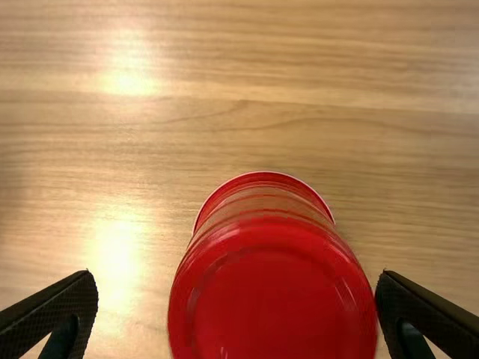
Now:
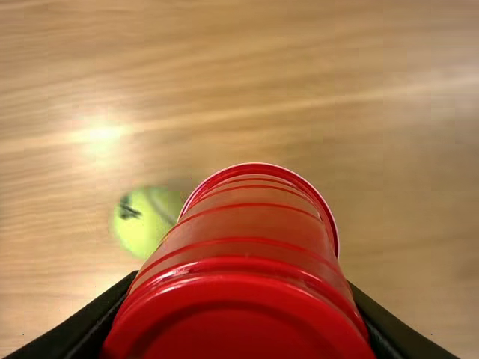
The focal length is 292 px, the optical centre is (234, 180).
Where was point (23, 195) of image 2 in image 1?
[59, 160]
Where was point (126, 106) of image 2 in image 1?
[231, 54]
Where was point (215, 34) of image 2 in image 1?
out of view
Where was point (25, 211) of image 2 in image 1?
[60, 184]
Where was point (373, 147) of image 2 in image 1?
out of view
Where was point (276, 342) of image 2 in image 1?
moved
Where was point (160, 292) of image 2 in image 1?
moved
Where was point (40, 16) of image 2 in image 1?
out of view
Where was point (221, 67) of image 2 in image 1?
[396, 19]
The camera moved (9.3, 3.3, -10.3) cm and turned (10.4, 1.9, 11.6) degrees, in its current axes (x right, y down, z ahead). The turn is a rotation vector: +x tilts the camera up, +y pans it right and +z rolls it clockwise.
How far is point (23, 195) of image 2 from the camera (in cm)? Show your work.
Same point in image 1: (59, 160)
Lens distortion: small
Corrected for the turn = (59, 160) rotated by (-10.4, -1.9, -11.6) degrees = (48, 251)
Disparity in y = 251 − 195 = 56 px
Pixels from centre = 251 − 180 = 71 px
Depth = (focal length × move down − pixels from centre × move ahead) / disparity = (292 × 3.3 − 71 × (-10.3)) / 56 = (963.6 − (-731.3)) / 56 = 1694.9 / 56 = 30.3 cm
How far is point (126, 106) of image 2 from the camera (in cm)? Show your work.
Same point in image 1: (231, 54)
Lens distortion: small
Corrected for the turn = (231, 54) rotated by (-10.4, -1.9, -11.6) degrees = (203, 116)
Disparity in x = 203 − 126 = 77 px
Pixels from centre = 203 − 234 = -31 px
Depth = (focal length × move right − pixels from centre × move ahead) / disparity = (292 × 9.3 − (-31) × (-10.3)) / 77 = (2715.6 − 319.3) / 77 = 2396.3 / 77 = 31.1 cm
